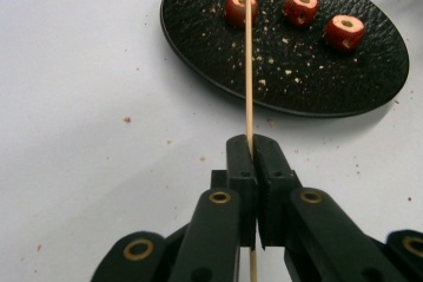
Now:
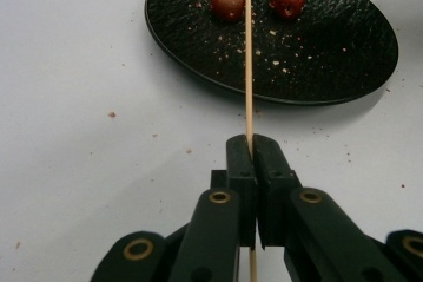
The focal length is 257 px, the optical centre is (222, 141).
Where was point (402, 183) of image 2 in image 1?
[409, 196]
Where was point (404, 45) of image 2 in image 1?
[414, 56]
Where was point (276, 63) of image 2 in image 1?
[288, 72]
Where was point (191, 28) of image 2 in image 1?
[205, 34]
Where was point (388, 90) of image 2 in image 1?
[397, 102]
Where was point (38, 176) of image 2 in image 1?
[56, 180]
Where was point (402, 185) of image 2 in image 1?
[409, 198]
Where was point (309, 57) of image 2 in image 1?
[320, 66]
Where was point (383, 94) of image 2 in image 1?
[392, 106]
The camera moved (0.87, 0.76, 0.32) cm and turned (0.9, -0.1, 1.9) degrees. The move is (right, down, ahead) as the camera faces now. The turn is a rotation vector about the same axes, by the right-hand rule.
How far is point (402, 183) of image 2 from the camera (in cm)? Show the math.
Same point in image 1: (409, 196)
Lens distortion: small
Corrected for the turn = (409, 196) rotated by (-0.9, 0.1, -1.9) degrees = (412, 194)
Shift in y = 194 - 183 = 11 px
Pixels from centre = 194 - 141 = 53 px
Depth = (focal length * move down - pixels from centre * move ahead) / shift = (257 * 0.76 - 53 * 0.32) / 11 = (195.32 - 16.96) / 11 = 178.36 / 11 = 16.2 cm
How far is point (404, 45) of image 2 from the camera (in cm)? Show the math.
Same point in image 1: (414, 56)
Lens distortion: small
Corrected for the turn = (414, 56) rotated by (-0.9, 0.1, -1.9) degrees = (411, 54)
Shift in y = 54 - 45 = 9 px, too small to triangulate
Estimated depth: about 24.8 cm
